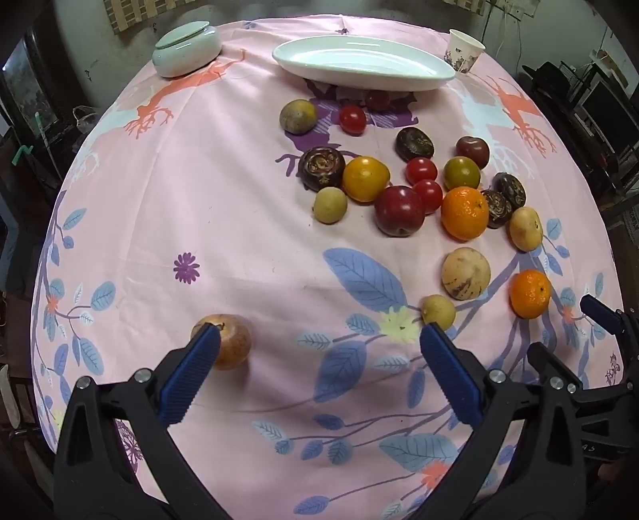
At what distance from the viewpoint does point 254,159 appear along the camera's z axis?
225 millimetres

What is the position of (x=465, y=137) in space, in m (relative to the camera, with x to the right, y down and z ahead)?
(0.159, -0.128, 0.212)

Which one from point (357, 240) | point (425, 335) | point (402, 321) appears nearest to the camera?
point (425, 335)

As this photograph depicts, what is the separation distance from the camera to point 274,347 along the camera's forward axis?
0.538ft

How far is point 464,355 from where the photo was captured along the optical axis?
7.5 centimetres

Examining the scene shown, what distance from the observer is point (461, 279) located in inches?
6.23

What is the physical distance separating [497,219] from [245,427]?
0.922ft

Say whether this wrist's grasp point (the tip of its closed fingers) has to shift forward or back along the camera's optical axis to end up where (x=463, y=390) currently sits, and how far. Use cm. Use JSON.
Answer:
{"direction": "back", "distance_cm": 6.7}

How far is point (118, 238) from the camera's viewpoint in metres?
0.192

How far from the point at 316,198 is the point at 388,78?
152mm

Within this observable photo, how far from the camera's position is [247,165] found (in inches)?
8.76

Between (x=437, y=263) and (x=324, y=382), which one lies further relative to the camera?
(x=437, y=263)

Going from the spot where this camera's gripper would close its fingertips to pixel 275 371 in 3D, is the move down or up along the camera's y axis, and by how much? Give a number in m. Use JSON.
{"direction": "down", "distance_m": 0.048}

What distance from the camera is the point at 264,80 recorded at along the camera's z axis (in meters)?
0.277

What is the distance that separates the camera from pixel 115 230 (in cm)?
19.5

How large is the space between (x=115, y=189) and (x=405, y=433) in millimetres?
379

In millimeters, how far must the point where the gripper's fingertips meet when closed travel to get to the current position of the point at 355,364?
52

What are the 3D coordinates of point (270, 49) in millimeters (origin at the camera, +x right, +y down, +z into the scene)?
(-86, -355, 311)

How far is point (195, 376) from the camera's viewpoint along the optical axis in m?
0.078

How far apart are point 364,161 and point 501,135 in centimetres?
25.4

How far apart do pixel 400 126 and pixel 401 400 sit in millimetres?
274

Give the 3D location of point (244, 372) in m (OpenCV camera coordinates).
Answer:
(-0.054, 0.085, 0.157)

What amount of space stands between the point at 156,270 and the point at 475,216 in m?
0.272

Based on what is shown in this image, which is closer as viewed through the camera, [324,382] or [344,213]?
[324,382]

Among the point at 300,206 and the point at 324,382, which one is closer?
the point at 324,382

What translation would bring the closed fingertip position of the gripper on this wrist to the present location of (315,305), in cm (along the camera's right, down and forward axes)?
(-0.3, 0.2, 4.7)

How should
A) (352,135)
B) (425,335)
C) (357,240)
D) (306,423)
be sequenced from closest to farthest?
(425,335)
(306,423)
(357,240)
(352,135)
